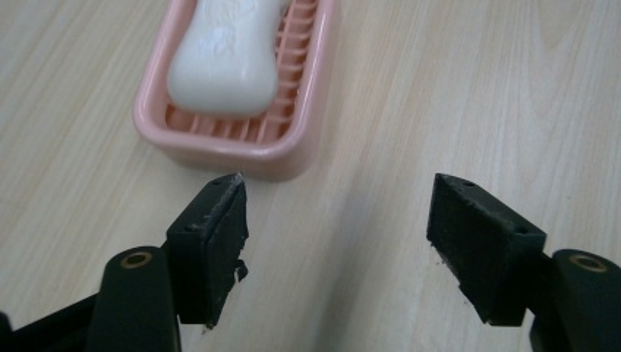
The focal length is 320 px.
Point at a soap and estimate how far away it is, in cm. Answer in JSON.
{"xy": [223, 69], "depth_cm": 13.2}
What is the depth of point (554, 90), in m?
0.17
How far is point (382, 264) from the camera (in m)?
0.15
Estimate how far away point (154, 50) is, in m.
0.16
